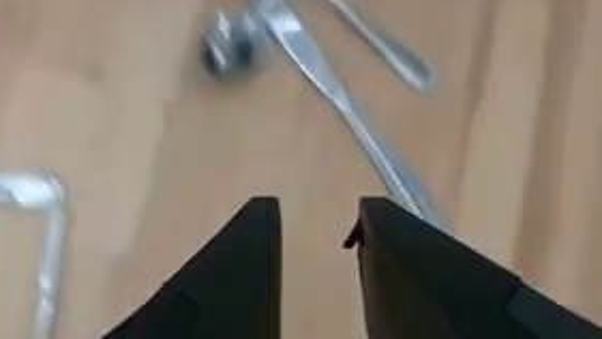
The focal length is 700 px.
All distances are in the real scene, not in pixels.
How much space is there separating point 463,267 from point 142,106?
0.37 metres

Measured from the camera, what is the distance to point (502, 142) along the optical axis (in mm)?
468

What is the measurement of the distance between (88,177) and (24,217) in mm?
44

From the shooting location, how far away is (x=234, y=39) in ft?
1.41

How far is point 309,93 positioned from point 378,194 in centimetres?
7.8

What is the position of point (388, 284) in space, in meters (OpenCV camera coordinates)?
(0.011, 0.014, 0.091)

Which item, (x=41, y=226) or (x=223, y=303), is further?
(x=41, y=226)

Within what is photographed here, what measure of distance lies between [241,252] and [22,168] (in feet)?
1.19

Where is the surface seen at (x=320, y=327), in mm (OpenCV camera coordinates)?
(11, 94, 429)

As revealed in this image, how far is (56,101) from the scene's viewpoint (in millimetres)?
416

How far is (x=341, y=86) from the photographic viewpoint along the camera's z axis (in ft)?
1.48

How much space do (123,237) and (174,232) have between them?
0.101 feet

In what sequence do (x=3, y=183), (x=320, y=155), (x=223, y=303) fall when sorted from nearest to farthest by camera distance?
(x=223, y=303), (x=3, y=183), (x=320, y=155)

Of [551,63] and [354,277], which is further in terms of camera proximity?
[551,63]

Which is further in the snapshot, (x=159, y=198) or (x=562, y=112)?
(x=562, y=112)

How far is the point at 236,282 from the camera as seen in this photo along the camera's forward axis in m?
0.07

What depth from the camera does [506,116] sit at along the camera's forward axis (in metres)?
0.47

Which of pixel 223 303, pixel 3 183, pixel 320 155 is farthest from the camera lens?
pixel 320 155

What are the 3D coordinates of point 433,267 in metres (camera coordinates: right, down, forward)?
(0.015, 0.011, 0.081)

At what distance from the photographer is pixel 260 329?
7.2 cm

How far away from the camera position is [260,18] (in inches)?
17.54

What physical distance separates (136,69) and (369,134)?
0.15 meters

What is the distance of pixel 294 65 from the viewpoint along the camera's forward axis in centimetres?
44.8
